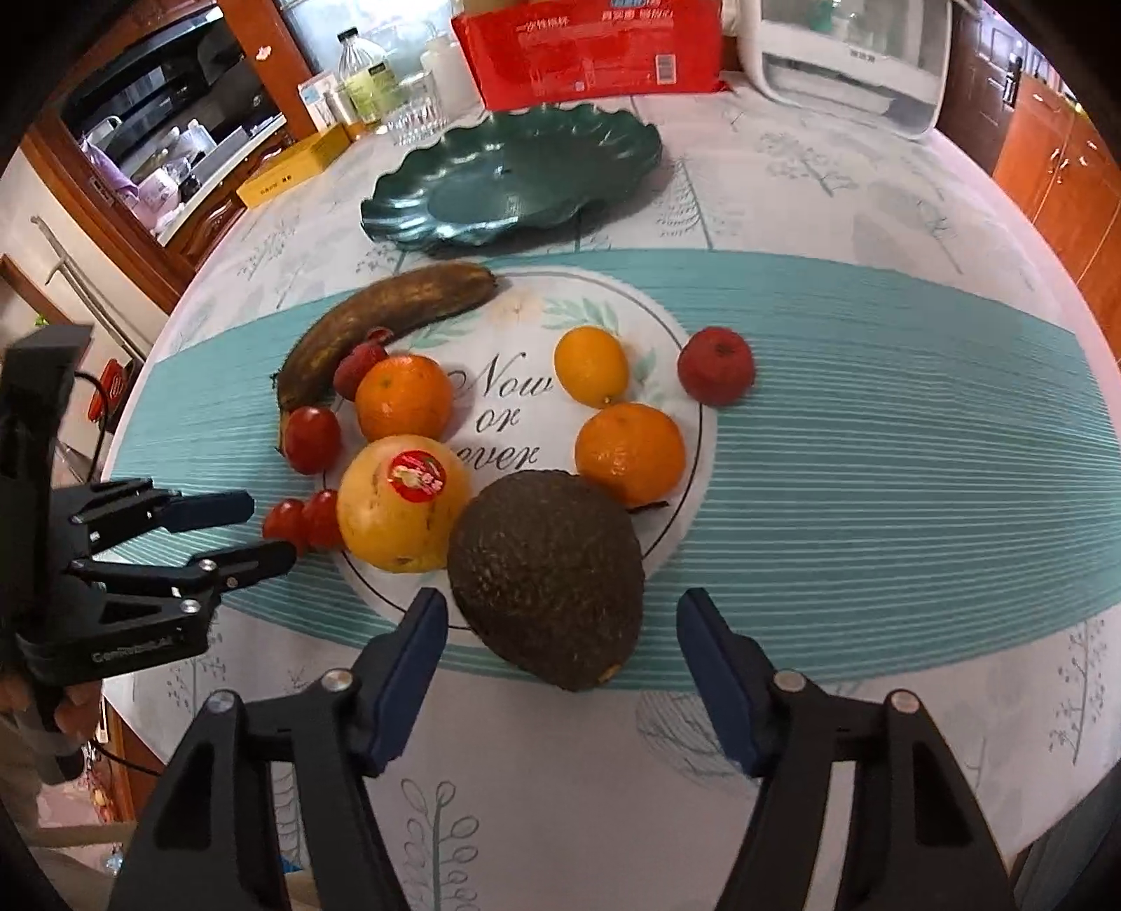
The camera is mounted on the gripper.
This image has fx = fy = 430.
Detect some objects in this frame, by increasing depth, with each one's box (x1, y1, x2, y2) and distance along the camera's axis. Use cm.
dark avocado: [447, 470, 645, 691], 11.3 cm
yellow round fruit: [336, 435, 472, 573], 13.1 cm
dark red round fruit: [677, 327, 756, 406], 15.6 cm
yellow round fruit: [553, 327, 629, 408], 16.7 cm
small red tomato: [304, 489, 343, 551], 17.0 cm
small red tomato: [283, 406, 342, 475], 18.5 cm
dark red round fruit: [333, 341, 388, 402], 19.1 cm
brown banana: [274, 261, 497, 434], 20.5 cm
green scalloped plate: [361, 104, 662, 250], 27.1 cm
yellow box: [238, 125, 350, 208], 39.0 cm

